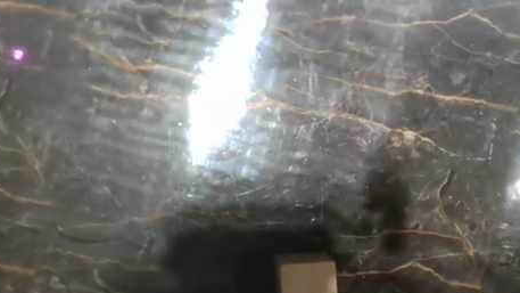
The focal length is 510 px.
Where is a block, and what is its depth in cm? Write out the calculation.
Position in the image: (306, 269)
Opposite edges: (279, 288), (336, 283)
Size in the image = sqrt((336 - 279)**2 + (288 - 283)**2) = 57 px
Physical size ~ 3.1 cm
Depth = focal length * physical size / size in the image = 510 * 3.1 / 57 = 27.7 cm
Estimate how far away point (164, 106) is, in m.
0.293
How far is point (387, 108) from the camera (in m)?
0.298
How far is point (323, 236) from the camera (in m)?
0.303
